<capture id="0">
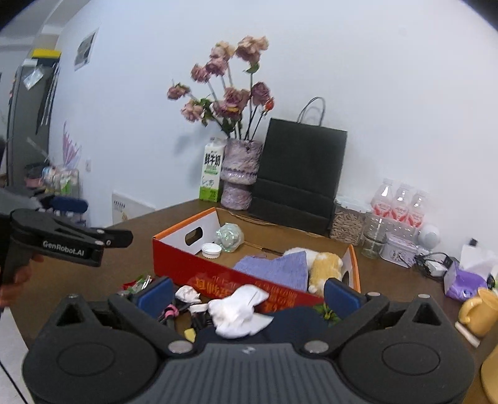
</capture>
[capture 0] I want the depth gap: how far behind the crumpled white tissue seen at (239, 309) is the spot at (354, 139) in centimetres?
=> 45.0
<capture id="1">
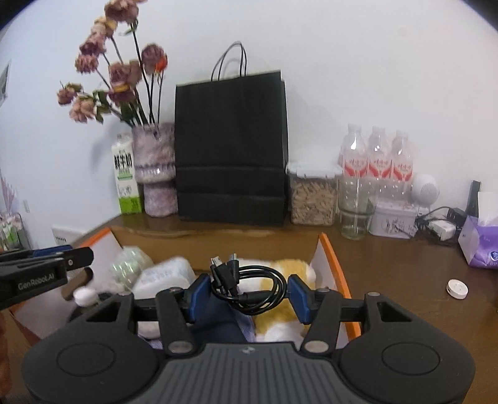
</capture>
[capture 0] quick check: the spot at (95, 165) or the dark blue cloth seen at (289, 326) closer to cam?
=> dark blue cloth seen at (289, 326)
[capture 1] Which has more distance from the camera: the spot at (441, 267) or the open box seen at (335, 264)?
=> spot at (441, 267)
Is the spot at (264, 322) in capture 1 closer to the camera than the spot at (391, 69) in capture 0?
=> Yes.
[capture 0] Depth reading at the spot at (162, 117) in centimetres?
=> 98.9
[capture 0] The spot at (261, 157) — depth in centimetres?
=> 72.2
